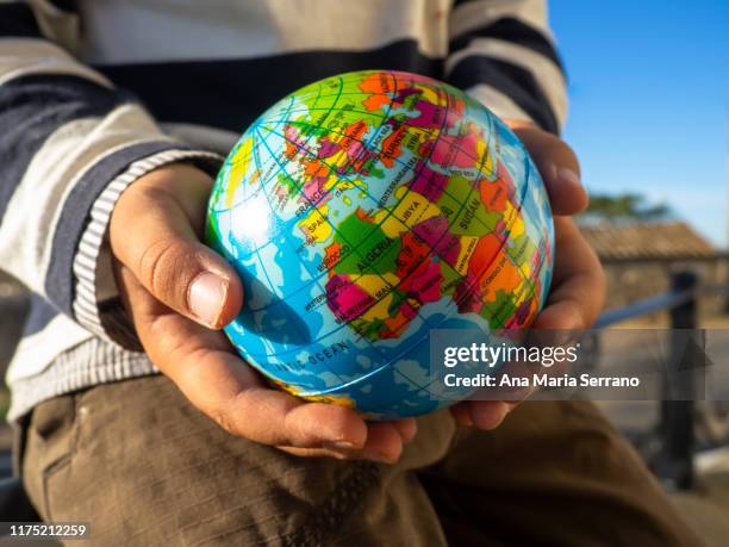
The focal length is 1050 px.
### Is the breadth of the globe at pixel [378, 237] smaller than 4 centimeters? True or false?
False.

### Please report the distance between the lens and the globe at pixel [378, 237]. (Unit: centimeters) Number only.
28.8

